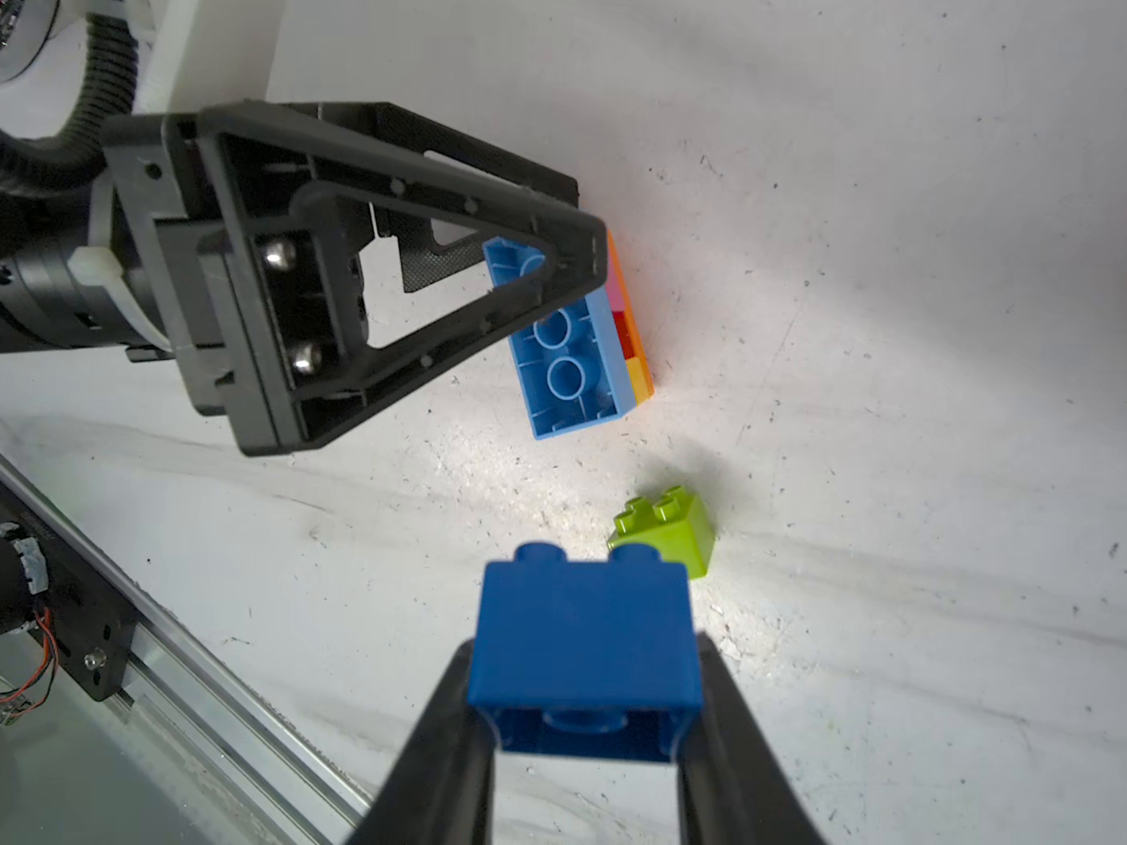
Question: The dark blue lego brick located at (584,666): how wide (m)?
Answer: 0.031 m.

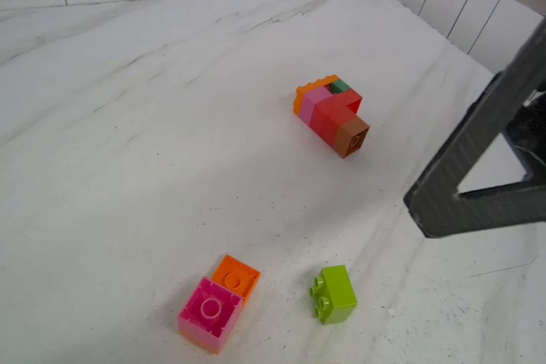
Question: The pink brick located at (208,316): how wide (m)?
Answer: 0.034 m.

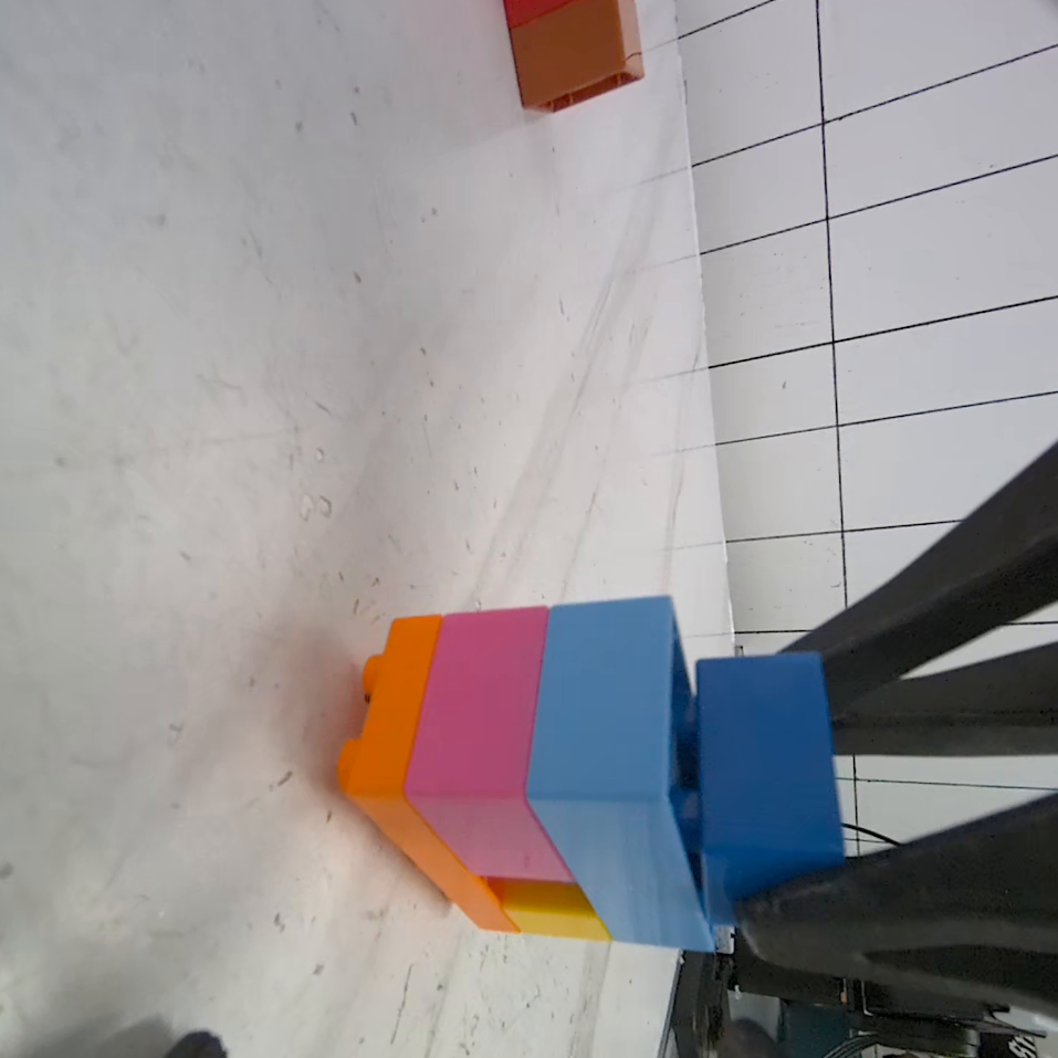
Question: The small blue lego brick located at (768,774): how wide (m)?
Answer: 0.019 m.

